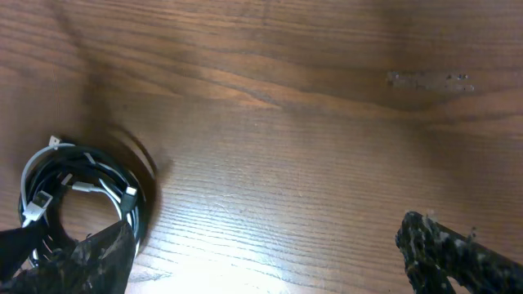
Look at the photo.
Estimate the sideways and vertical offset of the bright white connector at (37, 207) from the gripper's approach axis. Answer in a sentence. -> You'd move 21.2 cm left and 8.5 cm down.
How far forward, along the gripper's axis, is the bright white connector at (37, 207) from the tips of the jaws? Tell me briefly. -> Something like 12.9 cm.
